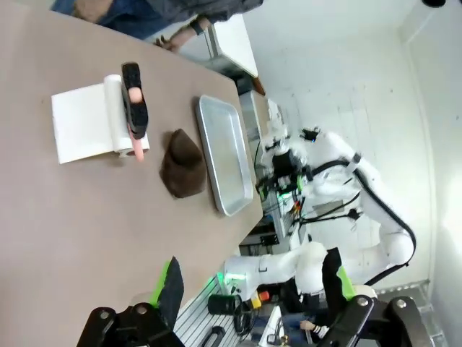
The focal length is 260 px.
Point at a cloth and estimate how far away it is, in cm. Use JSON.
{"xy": [182, 164], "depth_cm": 56.1}
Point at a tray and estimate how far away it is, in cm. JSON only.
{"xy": [226, 155], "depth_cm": 85.8}
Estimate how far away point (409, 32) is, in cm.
246.0
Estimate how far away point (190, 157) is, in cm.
56.9
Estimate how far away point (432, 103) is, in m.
2.50
